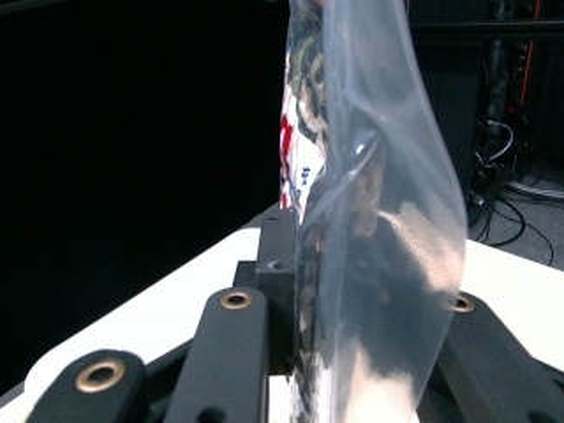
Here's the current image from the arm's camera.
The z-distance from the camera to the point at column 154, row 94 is 36.4 inches.
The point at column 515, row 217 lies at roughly 59.0 inches from the camera.
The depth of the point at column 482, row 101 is 55.6 inches.
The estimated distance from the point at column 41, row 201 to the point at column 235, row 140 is 20.9 inches.
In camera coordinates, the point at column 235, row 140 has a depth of 44.7 inches.
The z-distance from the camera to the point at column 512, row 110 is 60.1 inches.
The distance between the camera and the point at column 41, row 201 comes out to 31.5 inches.
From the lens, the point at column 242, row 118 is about 44.6 inches away.
